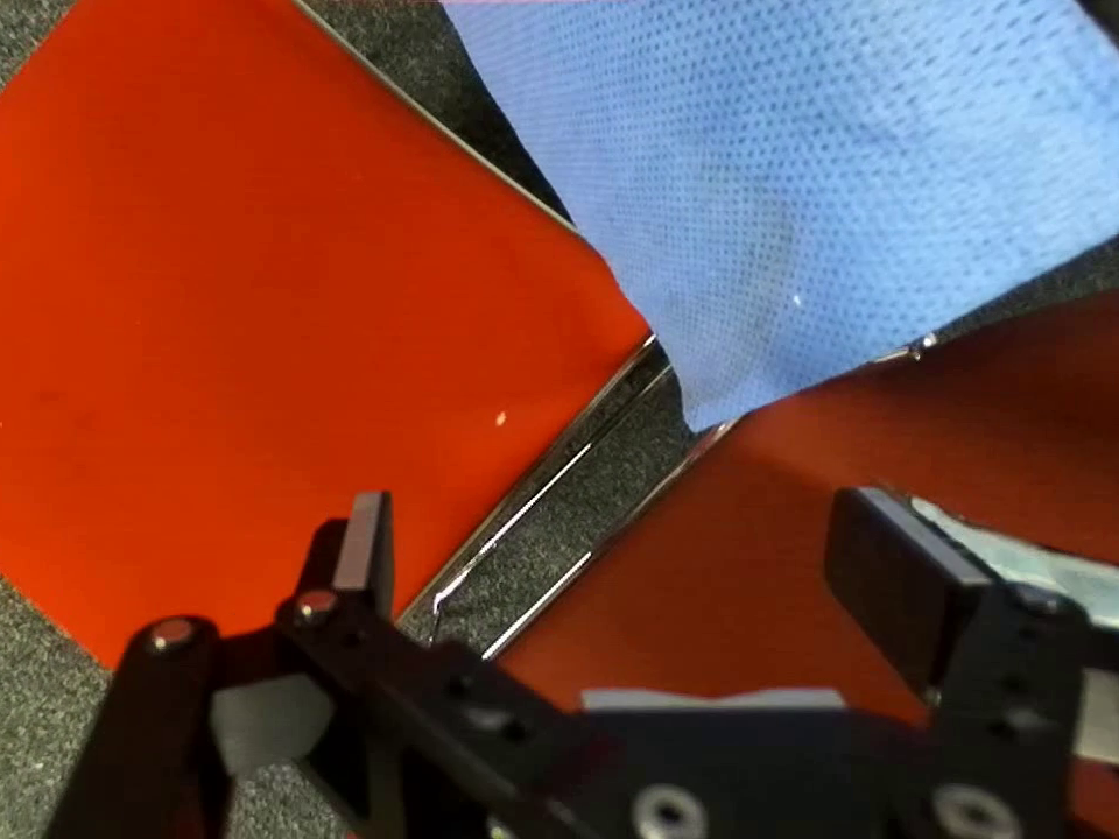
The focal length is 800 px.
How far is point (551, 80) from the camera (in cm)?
27.9
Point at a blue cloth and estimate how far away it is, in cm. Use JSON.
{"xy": [832, 175], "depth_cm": 19.2}
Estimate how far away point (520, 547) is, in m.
0.95
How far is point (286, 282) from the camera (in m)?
0.52
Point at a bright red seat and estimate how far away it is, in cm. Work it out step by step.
Location: (238, 325)
Edge pixels: (10, 583), (412, 109)
Apparent size = √((412 - 10)² + (583 - 109)²) = 622 px
Real size ≈ 42.3 cm
Distance from the camera = focal length × real size / apparent size = 800 × 42.3 / 622 = 54.4 cm
